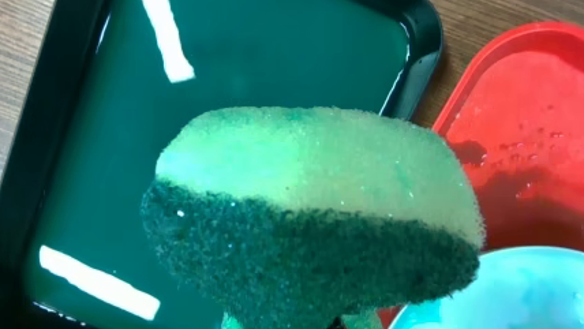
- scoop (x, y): Scoop not visible
- point [122, 25] depth from viewpoint: 25.9 cm
- range point [534, 34] to point [186, 326]: 27.4 cm
- the green sponge seen at [311, 217] depth estimate: 5.9 cm
